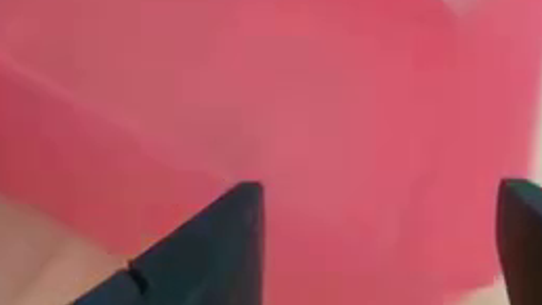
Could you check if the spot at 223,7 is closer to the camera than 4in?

no

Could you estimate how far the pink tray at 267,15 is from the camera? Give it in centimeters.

24.7

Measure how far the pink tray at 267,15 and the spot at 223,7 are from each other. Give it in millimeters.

17

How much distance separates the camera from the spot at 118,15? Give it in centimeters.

22.7

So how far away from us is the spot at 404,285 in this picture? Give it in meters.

0.133

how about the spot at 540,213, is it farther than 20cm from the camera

no

